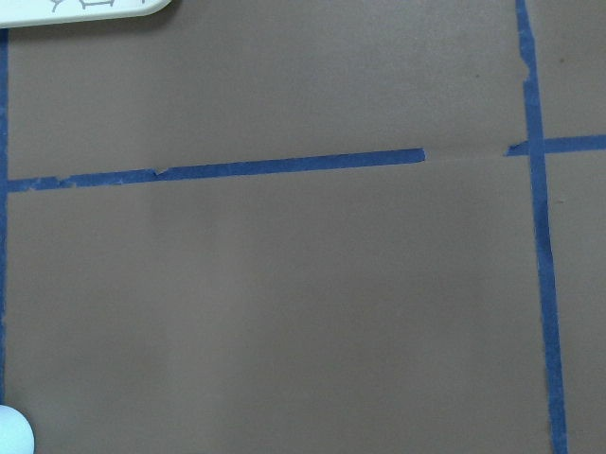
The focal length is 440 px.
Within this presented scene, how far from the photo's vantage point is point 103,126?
33.5 cm

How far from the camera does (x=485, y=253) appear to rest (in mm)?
291

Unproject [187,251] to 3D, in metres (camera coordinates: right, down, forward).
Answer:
(-0.084, 0.019, 0.320)

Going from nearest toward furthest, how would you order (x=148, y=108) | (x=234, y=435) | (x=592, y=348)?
1. (x=592, y=348)
2. (x=234, y=435)
3. (x=148, y=108)

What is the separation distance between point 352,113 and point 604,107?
16.5cm

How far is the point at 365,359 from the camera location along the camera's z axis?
29.7 cm

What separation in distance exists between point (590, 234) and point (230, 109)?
0.853 feet

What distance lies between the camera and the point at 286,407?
302 millimetres

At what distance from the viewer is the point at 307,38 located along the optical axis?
318 millimetres

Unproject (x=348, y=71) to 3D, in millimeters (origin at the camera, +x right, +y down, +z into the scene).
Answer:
(33, -110, 312)

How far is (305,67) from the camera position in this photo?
1.038 feet

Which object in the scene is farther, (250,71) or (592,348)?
(250,71)

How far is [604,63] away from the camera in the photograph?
288mm

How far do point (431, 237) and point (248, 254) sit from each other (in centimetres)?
12.8

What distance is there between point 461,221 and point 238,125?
0.172 meters

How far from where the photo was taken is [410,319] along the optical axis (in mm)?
295

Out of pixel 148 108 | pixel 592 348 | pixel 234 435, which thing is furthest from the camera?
pixel 148 108

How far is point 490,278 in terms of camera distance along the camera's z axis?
0.289m

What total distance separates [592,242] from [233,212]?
0.792ft

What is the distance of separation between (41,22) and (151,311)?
0.801 feet

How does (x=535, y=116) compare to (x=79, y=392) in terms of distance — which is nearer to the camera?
(x=535, y=116)

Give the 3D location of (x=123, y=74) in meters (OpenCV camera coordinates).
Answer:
(-0.138, -0.117, 0.336)

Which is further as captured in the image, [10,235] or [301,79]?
[10,235]
